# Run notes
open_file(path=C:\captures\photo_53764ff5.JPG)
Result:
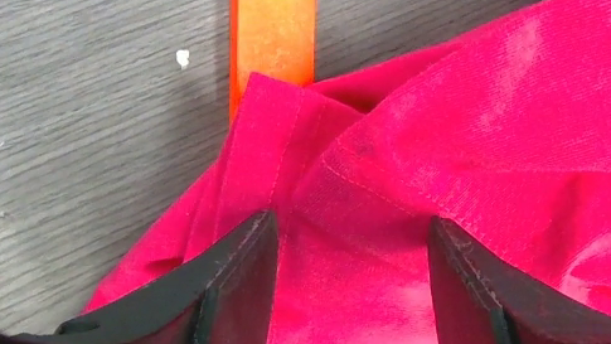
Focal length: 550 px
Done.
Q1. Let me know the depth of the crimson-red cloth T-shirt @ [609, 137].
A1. 13.3 centimeters.

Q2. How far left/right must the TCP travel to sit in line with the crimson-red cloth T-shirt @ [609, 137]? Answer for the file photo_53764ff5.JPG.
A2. Right 6.4 centimeters.

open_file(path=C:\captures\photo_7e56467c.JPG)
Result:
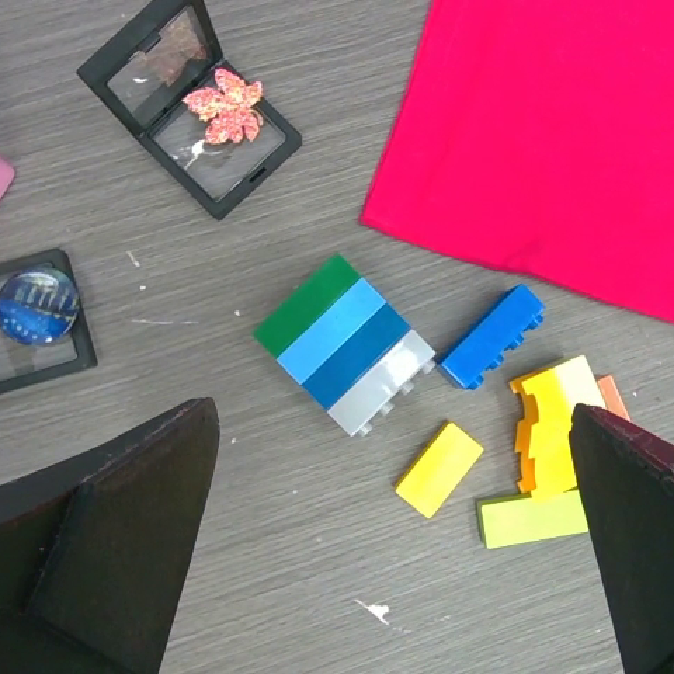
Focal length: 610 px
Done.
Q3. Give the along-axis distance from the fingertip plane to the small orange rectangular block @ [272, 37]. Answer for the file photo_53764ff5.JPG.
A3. 5.9 centimeters.

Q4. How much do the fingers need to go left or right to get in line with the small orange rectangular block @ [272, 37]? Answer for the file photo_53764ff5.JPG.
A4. Left 2.4 centimeters.

